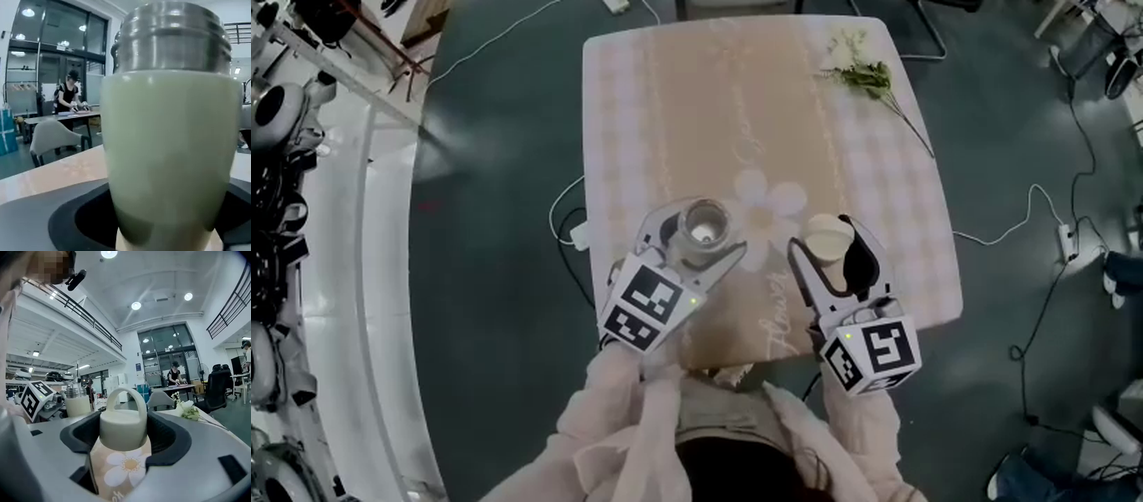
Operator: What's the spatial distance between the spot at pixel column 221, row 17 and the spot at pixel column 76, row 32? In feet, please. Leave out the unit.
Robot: 17.4
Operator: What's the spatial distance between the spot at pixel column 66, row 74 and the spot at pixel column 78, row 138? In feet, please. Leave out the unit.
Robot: 12.3
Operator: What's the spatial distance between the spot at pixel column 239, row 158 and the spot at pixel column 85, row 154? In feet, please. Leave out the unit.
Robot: 2.1
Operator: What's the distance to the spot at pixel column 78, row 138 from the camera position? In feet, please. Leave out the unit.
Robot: 4.3
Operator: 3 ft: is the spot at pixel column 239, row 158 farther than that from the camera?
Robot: No.
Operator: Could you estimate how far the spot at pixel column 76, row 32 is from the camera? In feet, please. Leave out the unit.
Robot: 13.4
